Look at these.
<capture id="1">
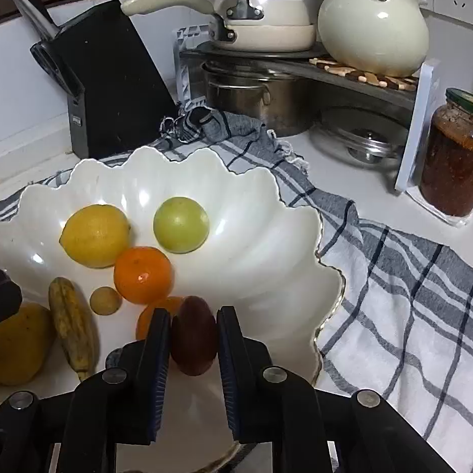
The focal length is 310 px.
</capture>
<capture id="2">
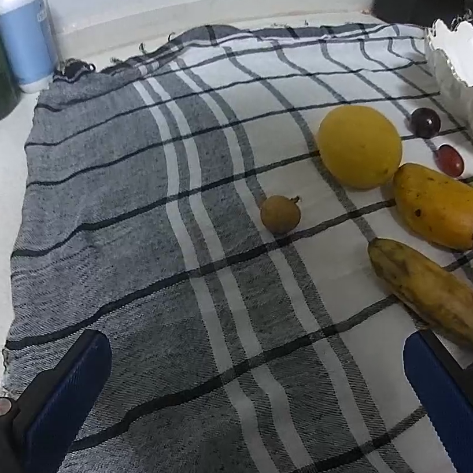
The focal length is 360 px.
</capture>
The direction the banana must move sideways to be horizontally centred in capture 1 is right.
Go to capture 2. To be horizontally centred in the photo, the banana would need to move left.
